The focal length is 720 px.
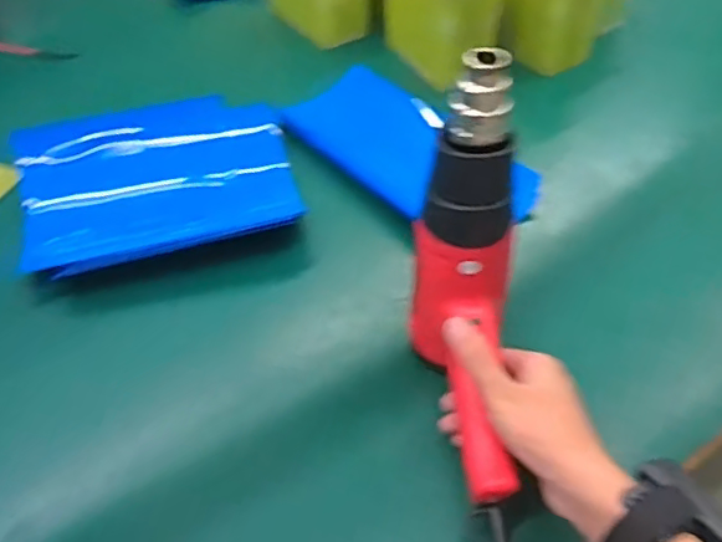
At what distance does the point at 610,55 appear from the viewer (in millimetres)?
918

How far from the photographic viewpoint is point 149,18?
0.975 m

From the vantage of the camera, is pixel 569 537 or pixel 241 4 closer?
pixel 569 537

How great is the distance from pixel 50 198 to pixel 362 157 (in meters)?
0.319

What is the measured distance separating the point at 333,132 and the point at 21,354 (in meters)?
0.383

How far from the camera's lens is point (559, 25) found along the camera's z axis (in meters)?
0.838

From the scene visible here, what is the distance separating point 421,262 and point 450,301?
35 millimetres

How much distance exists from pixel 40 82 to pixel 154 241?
1.188 ft

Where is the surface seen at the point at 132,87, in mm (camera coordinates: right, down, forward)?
(-293, -235, 918)

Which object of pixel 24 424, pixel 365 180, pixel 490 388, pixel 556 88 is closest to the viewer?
pixel 490 388

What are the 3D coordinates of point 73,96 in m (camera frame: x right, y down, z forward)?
(-0.360, -0.219, 0.896)

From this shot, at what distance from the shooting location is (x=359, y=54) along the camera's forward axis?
94.1cm

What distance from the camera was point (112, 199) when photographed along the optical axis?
0.711 meters

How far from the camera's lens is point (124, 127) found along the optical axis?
753 millimetres

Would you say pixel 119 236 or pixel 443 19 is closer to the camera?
pixel 119 236

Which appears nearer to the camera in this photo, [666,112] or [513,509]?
[513,509]

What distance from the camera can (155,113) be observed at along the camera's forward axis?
76.6cm

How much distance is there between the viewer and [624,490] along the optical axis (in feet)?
1.375

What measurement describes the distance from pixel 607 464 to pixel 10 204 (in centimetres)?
61.8

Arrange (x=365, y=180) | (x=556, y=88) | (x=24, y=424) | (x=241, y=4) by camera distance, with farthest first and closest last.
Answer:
1. (x=241, y=4)
2. (x=556, y=88)
3. (x=365, y=180)
4. (x=24, y=424)

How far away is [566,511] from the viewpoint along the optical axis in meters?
0.449

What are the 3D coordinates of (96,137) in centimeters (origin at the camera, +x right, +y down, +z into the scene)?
(-27.0, -13.6, 73.1)

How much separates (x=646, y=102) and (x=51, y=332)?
2.425 feet
